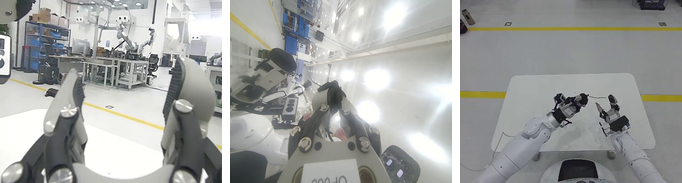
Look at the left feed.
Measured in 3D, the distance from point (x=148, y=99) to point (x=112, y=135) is three hundred eight centimetres.
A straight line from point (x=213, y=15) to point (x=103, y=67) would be four hundred eighty-six centimetres long.
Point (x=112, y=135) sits sixty-four centimetres from the camera.
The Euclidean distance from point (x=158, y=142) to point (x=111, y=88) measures two hundred forty-nine centimetres.
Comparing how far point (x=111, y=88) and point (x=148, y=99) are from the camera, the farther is point (x=111, y=88).
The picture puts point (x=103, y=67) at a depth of four hundred fifty-seven centimetres.
